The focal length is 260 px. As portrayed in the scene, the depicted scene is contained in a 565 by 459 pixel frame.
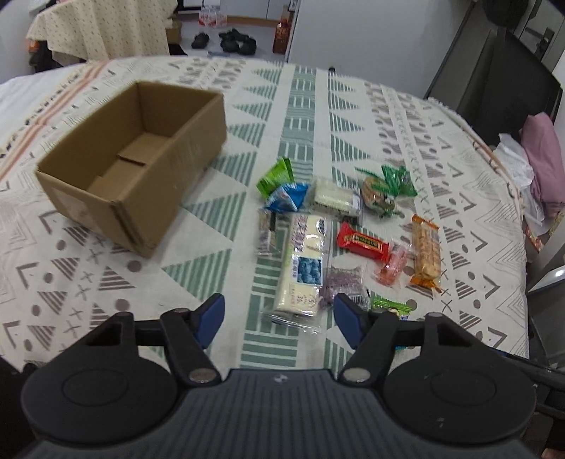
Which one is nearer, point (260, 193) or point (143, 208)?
point (143, 208)

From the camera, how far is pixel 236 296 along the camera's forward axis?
26.0cm

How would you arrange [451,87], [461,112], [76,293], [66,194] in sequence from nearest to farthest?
[66,194], [76,293], [461,112], [451,87]

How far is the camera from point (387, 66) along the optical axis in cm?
127.9

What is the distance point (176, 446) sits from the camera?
1.38 inches

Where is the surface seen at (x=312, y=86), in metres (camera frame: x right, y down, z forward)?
(0.071, -0.330, 0.515)

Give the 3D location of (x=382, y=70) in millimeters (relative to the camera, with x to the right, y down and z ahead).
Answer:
(637, -1028, 1313)

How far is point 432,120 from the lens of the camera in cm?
51.6

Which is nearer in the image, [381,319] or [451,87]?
[381,319]

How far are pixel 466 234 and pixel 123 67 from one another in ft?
2.828

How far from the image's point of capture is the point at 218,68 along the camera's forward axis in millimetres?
522

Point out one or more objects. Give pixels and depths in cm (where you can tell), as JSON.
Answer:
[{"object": "green-and-blue packet", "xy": [390, 306]}, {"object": "long white pack", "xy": [302, 264], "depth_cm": 25.8}, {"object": "empty brown cardboard box", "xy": [130, 158], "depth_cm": 31.9}, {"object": "patterned bedspread", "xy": [441, 148], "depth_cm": 46.4}]

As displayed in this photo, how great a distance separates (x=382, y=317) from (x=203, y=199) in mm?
271

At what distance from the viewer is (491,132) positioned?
51.1 centimetres

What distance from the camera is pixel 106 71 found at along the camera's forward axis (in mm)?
489

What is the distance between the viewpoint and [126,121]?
310 millimetres

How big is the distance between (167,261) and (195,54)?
182.3 cm

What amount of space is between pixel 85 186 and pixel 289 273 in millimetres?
287
